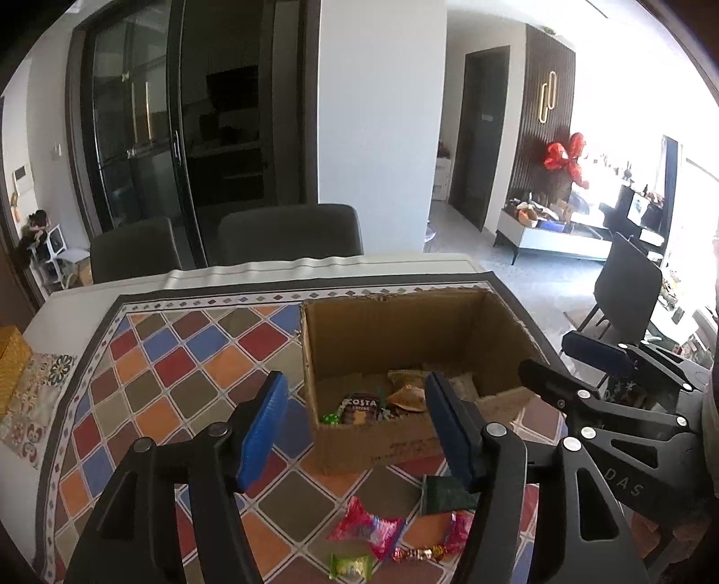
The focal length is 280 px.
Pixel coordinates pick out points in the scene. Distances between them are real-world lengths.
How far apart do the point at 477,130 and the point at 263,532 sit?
365.9 centimetres

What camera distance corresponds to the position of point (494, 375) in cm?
31.7

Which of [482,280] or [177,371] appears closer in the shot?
[177,371]

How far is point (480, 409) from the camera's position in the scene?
0.690ft

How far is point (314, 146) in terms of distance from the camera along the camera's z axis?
1.111m

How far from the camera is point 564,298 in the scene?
5.978 ft

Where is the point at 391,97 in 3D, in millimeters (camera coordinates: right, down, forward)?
(164, -959, 1003)

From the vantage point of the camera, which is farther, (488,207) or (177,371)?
(488,207)

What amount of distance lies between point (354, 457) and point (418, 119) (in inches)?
54.05

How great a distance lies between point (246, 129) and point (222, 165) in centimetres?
52.4

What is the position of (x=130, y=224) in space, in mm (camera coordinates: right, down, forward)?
(-705, -253, 623)

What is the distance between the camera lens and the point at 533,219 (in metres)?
1.876

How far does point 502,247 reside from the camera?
240.8 centimetres

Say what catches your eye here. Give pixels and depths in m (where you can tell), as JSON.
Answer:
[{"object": "open cardboard box", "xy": [382, 440], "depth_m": 0.214}, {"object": "Costa packet", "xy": [360, 407], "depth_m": 0.328}, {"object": "green candy", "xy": [351, 565]}, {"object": "tablecloth", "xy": [189, 359], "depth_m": 0.401}, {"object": "dark green packet", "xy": [446, 495], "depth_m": 0.250}, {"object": "pink packet", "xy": [369, 530], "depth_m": 0.208}]

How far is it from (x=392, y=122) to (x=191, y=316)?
1.179 metres

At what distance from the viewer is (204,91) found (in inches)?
84.47

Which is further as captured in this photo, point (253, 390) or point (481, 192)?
point (481, 192)

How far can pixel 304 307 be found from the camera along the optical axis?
28.7 centimetres
